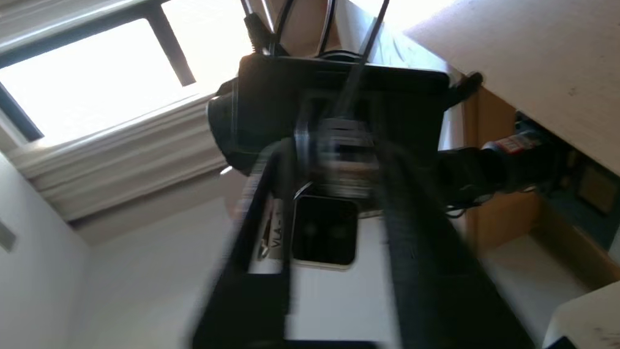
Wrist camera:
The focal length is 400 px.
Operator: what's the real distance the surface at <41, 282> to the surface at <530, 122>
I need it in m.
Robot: About 2.64 m
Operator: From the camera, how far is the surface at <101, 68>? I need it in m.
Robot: About 2.39 m
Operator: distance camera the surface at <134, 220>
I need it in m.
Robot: About 2.87 m
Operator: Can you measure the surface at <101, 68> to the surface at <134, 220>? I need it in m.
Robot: About 1.09 m
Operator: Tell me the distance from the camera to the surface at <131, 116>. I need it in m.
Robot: About 2.50 m
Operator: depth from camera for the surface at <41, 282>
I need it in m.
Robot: About 2.28 m
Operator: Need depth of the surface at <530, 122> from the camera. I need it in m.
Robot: About 0.61 m
